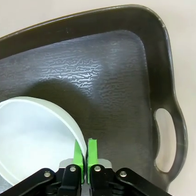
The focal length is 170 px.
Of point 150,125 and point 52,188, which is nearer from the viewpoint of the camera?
point 52,188

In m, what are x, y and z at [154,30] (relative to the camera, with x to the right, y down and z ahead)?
(0.053, -0.061, 0.139)

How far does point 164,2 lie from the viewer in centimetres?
14.8

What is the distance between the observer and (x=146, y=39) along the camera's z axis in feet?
0.505

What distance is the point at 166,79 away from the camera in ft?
0.491

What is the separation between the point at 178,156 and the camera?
6.22 inches

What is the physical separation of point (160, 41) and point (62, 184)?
13.9 centimetres

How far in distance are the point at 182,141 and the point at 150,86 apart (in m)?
0.066

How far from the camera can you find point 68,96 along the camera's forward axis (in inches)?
7.03

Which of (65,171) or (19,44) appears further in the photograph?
(19,44)

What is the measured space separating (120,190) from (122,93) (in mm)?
104

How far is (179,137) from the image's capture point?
152 mm

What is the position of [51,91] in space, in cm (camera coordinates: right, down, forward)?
(-5.0, -0.8, 17.8)

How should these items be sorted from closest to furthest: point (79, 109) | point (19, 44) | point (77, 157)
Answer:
point (77, 157) → point (19, 44) → point (79, 109)

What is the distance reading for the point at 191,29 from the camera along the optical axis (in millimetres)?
154

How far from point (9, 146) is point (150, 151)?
168 millimetres

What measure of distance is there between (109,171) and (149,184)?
3.1cm

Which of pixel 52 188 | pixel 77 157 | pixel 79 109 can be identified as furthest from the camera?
pixel 79 109

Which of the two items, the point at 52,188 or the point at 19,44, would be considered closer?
the point at 52,188

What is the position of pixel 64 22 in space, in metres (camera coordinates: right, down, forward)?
(-0.029, -0.068, 0.136)

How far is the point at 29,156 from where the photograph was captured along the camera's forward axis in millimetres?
171

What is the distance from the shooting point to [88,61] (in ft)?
0.550

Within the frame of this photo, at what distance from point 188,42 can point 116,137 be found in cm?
13.7
